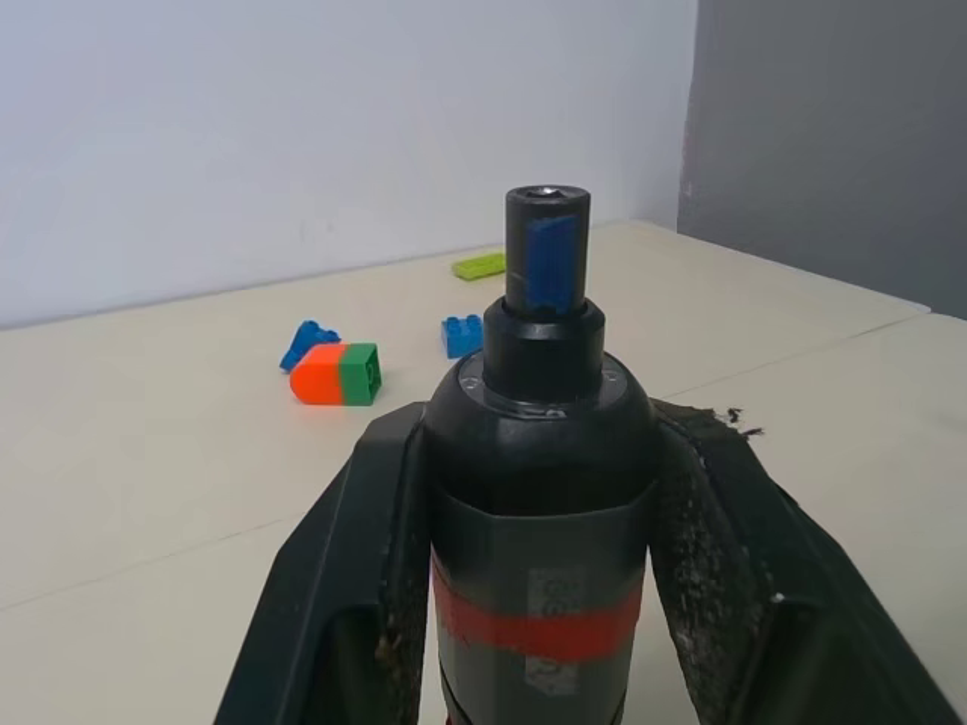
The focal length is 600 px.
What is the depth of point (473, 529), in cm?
7.7
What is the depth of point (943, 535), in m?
0.256
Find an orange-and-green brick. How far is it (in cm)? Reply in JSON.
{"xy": [337, 373], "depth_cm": 36.8}
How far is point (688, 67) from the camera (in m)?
0.727
